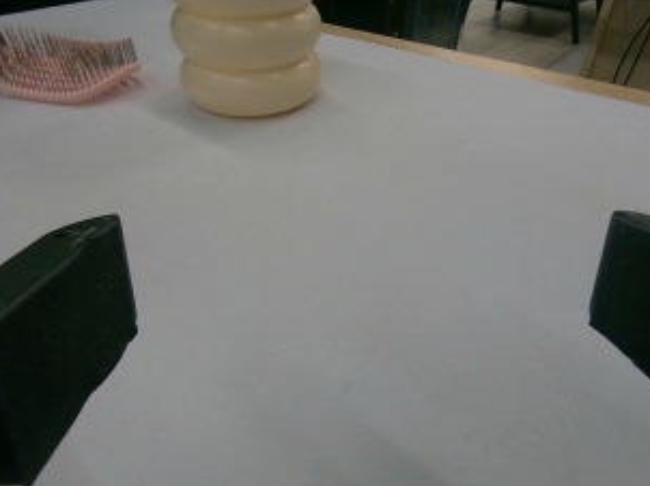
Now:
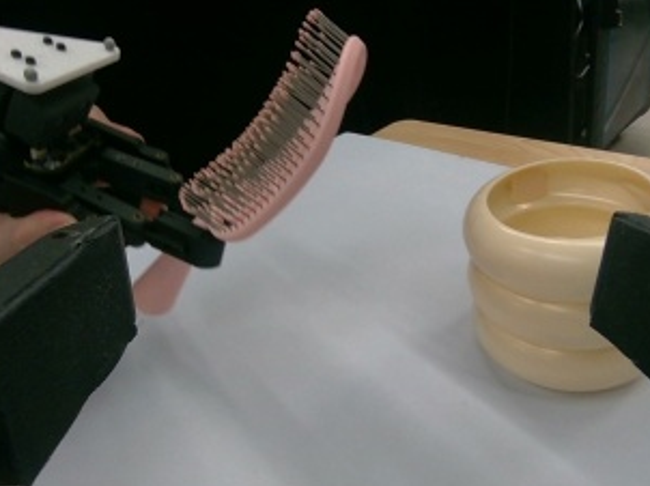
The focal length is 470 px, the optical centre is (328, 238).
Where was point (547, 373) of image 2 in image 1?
[231, 100]
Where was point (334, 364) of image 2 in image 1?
[66, 114]
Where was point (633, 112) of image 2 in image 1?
hidden
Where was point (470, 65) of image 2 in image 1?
hidden
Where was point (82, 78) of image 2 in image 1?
out of view
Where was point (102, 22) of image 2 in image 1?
out of view
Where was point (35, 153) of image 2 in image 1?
out of view
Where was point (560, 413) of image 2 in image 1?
[239, 132]
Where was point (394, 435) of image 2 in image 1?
[102, 145]
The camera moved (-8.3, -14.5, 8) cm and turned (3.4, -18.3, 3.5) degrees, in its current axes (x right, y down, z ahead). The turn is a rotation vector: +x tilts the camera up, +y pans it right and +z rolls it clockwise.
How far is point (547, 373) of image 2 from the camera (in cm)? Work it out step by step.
In image 1: (231, 100)
Lens distortion: small
With the camera's turn undone = (231, 100) rotated by (-3.4, 18.3, -3.5) degrees = (376, 133)
Disparity in y = 133 - 373 = -240 px
Pixels from centre = 133 - 238 = -105 px
Depth = (focal length * move down - pixels from centre * move ahead) / disparity = (470 * (-14.5) - (-105) * 8) / (-240) = (-6815 - (-840)) / (-240) = -5975 / (-240) = 24.9 cm
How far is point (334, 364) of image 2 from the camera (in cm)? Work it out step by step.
In image 1: (66, 114)
Lens distortion: small
With the camera's turn undone = (66, 114) rotated by (-3.4, 18.3, -3.5) degrees = (235, 166)
Disparity in y = 166 - 364 = -198 px
Pixels from centre = 166 - 238 = -72 px
Depth = (focal length * move down - pixels from centre * move ahead) / disparity = (470 * (-14.5) - (-72) * 8) / (-198) = (-6815 - (-576)) / (-198) = -6239 / (-198) = 31.5 cm
